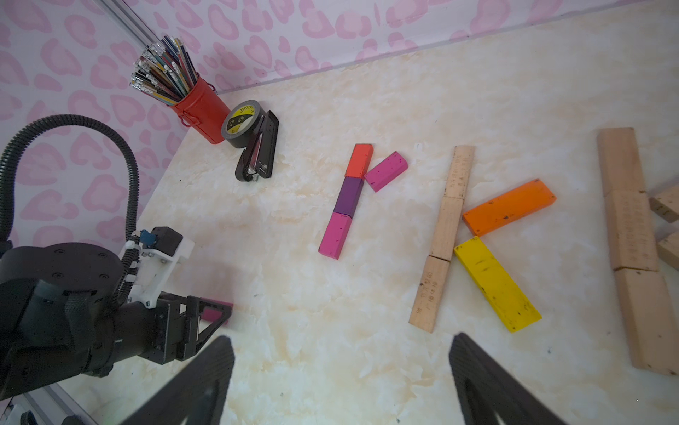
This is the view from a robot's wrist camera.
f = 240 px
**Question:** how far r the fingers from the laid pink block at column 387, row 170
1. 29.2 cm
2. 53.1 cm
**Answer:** 1

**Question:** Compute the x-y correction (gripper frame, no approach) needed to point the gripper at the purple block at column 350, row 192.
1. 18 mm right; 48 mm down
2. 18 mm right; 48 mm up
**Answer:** 1

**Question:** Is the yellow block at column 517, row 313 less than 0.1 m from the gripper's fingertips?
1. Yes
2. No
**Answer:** 2

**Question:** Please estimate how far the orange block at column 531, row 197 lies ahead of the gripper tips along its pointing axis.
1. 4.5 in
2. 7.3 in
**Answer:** 2

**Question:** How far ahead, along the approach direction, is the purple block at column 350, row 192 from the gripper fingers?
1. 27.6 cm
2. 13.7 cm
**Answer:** 1

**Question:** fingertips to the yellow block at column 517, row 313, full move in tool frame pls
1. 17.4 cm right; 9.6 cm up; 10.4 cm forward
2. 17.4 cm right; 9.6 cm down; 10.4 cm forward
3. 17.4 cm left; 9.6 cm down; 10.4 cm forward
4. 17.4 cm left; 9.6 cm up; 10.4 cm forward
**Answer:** 2

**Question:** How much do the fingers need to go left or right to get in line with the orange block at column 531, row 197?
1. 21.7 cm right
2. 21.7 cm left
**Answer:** 1

